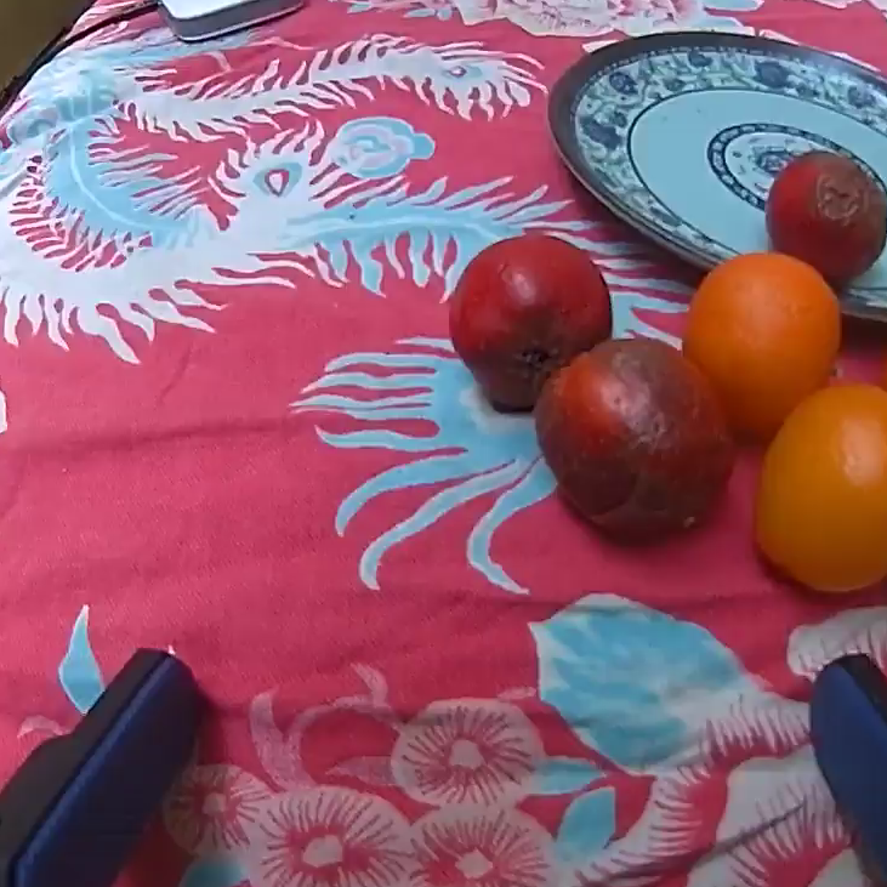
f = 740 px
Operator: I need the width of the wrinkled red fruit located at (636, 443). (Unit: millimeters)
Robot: About 29 millimeters.
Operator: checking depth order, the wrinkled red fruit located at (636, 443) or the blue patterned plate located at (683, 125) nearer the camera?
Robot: The wrinkled red fruit.
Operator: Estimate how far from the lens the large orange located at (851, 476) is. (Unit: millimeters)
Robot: About 106 millimeters.
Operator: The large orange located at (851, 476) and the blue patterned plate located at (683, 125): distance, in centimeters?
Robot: About 14.4 centimeters.
